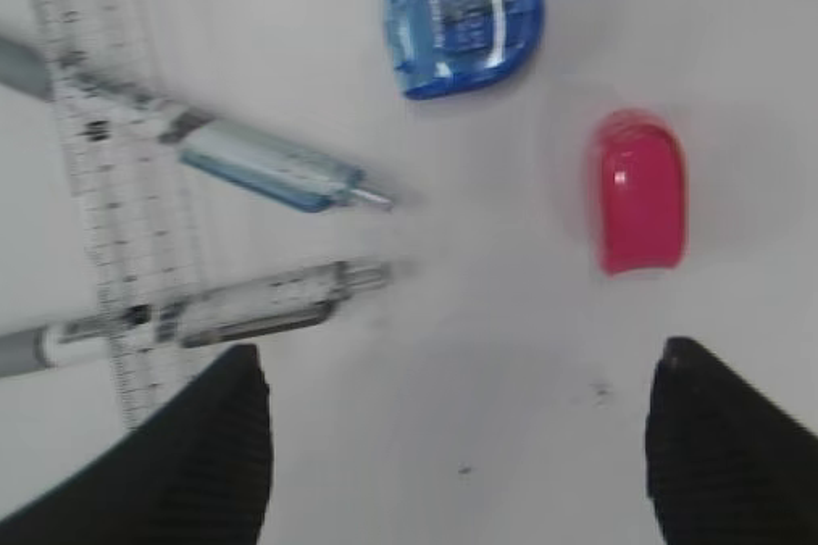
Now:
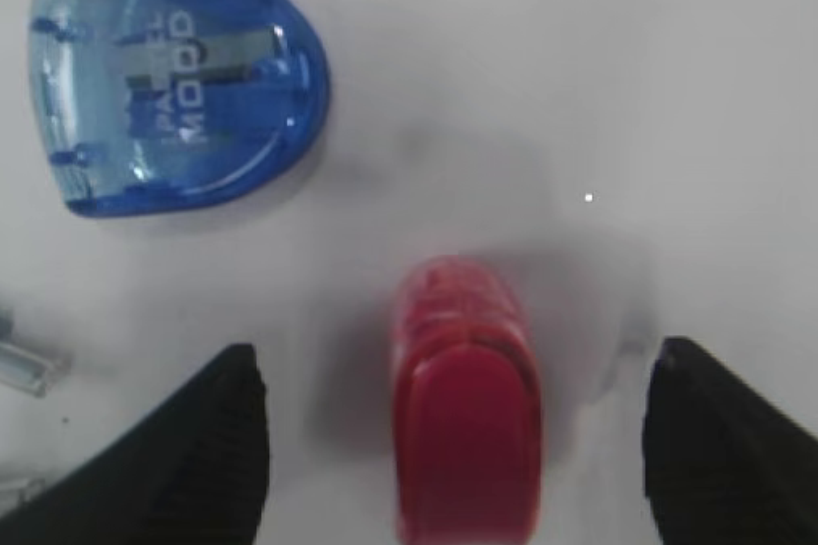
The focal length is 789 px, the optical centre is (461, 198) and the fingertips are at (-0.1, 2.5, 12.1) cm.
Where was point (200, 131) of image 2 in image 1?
[481, 40]
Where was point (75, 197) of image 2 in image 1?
[408, 88]
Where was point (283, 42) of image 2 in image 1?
out of view
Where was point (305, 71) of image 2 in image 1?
[536, 0]
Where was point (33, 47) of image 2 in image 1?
[383, 7]
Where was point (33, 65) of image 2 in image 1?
[384, 16]
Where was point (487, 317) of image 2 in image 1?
[652, 122]
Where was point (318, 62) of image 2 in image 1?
out of view
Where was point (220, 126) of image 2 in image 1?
[490, 37]
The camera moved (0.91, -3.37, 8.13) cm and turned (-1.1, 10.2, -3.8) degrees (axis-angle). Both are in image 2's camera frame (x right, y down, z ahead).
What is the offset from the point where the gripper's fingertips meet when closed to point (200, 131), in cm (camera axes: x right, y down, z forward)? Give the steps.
Same point in image 1: (481, 40)
Lens distortion: small
Corrected for the turn = (481, 40) rotated by (1.1, -10.2, 3.8) degrees = (351, 19)
Shift in x = 351 − 200 = 151 px
Pixels from centre = 351 − 461 = -110 px
Depth = (focal length × move right − pixels from centre × move ahead) / shift = (789 × 0.91 − (-110) × 8.13) / 151 = (717.99 − (-894.3)) / 151 = 1612.29 / 151 = 10.7 cm
Right of the camera = (x − centre x) × depth / focal length = (200 − 461) × 10.7 / 789 = -3.5 cm
Down from the camera = (y − centre y) × depth / focal length = (131 − 198) × 10.7 / 789 = -0.9 cm
From the fingertips = (right, down, depth) − fingertips = (-3.5, -0.9, 10.7) − (-0.1, 2.5, 12.1) = (-3.4, -3.4, -1.4) cm
Is that point where the fingertips would close? no
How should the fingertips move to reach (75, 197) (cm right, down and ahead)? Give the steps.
Same point in image 1: (408, 88)
Lens distortion: small
Corrected for the turn = (408, 88) rotated by (1.1, -10.2, 3.8) degrees = (272, 61)
Shift in x = 272 − 75 = 197 px
Pixels from centre = 272 − 461 = -189 px
Depth = (focal length × move right − pixels from centre × move ahead) / shift = (789 × 0.91 − (-189) × 8.13) / 197 = (717.99 − (-1536.57)) / 197 = 2254.56 / 197 = 11.4 cm
Right of the camera = (x − centre x) × depth / focal length = (75 − 461) × 11.4 / 789 = -5.6 cm
Down from the camera = (y − centre y) × depth / focal length = (197 − 198) × 11.4 / 789 = 0.0 cm
From the fingertips = (right, down, depth) − fingertips = (-5.6, 0.0, 11.4) − (-0.1, 2.5, 12.1) = (-5.5, -2.5, -0.7) cm
Is that point where the fingertips would close? no
